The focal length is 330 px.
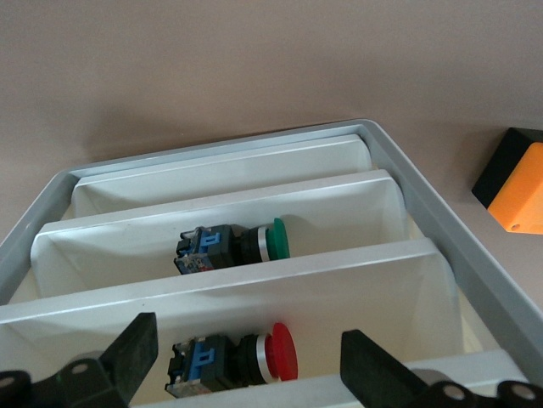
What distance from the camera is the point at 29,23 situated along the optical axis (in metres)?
0.234

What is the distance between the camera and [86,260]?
0.811ft

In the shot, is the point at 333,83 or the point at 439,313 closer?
the point at 439,313

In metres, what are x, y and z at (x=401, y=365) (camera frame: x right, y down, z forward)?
(0.042, 0.052, 0.108)

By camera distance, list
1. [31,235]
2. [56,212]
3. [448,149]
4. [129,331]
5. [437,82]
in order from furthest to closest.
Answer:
[448,149] → [437,82] → [56,212] → [31,235] → [129,331]

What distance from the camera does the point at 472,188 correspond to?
0.350 meters

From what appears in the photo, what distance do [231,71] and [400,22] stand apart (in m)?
0.135

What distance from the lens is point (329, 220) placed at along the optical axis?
24.3cm

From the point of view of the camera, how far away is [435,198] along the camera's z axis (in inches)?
7.90

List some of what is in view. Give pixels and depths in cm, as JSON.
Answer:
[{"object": "drawer", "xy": [254, 293], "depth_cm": 18.6}]

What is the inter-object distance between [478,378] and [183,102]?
26.6 cm

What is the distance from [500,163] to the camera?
316 mm

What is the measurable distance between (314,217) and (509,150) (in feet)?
0.696

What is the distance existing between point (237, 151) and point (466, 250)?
0.630 feet

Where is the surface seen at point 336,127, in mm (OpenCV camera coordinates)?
(54, -70, 288)

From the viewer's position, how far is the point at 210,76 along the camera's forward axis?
26.4 cm

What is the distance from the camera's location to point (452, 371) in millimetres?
134

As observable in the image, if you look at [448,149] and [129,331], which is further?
[448,149]
